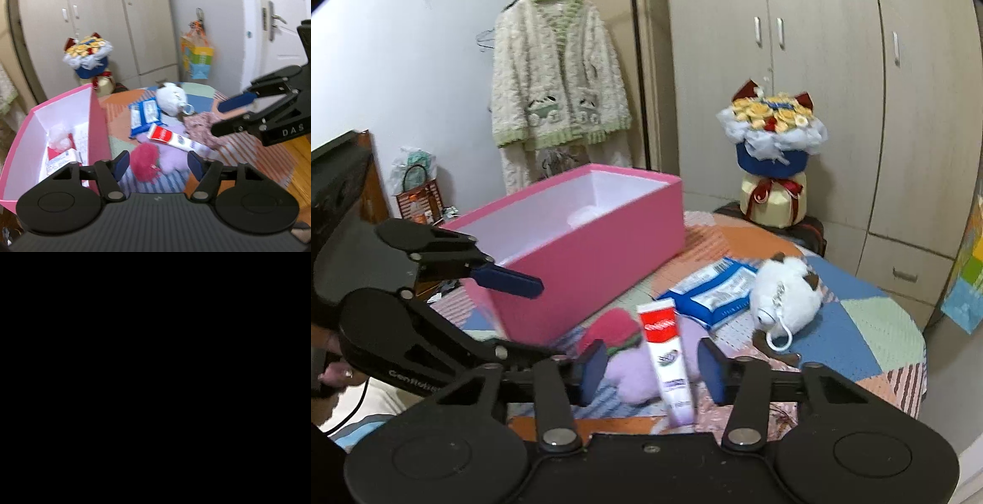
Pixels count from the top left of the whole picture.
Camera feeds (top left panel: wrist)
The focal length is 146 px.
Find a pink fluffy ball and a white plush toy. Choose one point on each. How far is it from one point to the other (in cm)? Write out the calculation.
Pink fluffy ball: pixel (145, 163), depth ≈ 22.4 cm
White plush toy: pixel (172, 99), depth ≈ 32.9 cm
Difference across the image ≈ 12.8 cm
Depth difference = 32.9 - 22.4 = 10.5 cm
Distance = sqrt(difference across the image^2 + depth difference^2) = sqrt(12.8^2 + 10.5^2) = 16.6 cm
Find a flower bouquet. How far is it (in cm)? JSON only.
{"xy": [89, 56], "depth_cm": 59.7}
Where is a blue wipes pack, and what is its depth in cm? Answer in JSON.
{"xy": [145, 116], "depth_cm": 34.0}
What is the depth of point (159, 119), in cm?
33.2
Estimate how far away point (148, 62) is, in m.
1.043
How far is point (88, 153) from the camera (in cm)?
15.6
